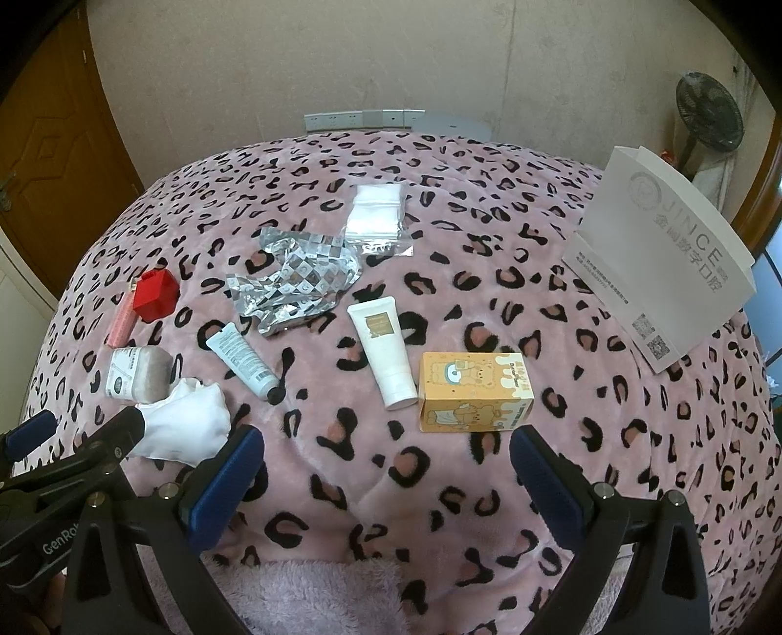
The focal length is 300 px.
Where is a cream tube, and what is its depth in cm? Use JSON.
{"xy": [376, 320], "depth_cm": 26.9}
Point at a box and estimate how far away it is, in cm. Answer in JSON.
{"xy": [465, 391], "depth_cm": 19.8}
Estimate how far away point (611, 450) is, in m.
0.211
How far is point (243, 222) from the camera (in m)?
0.367
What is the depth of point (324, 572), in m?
0.166
